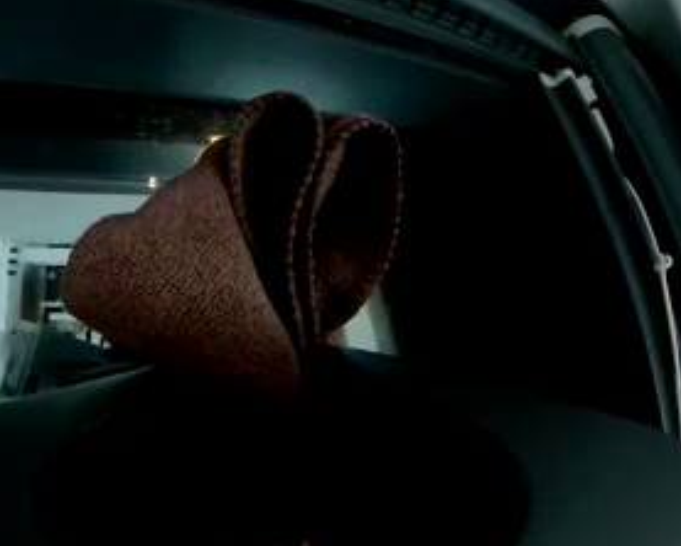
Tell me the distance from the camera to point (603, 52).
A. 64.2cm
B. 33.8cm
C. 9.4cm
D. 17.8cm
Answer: D
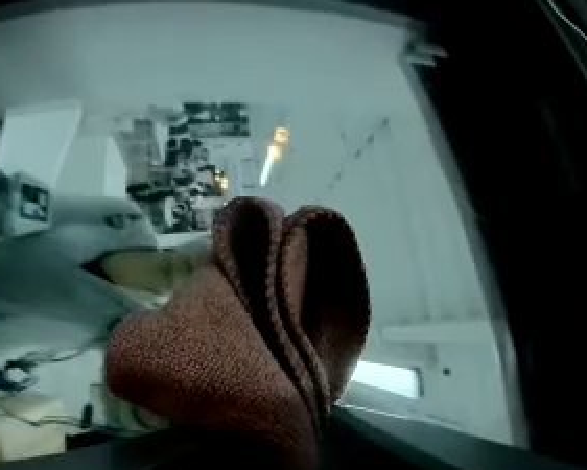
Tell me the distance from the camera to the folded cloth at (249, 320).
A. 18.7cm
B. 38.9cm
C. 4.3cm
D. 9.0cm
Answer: D
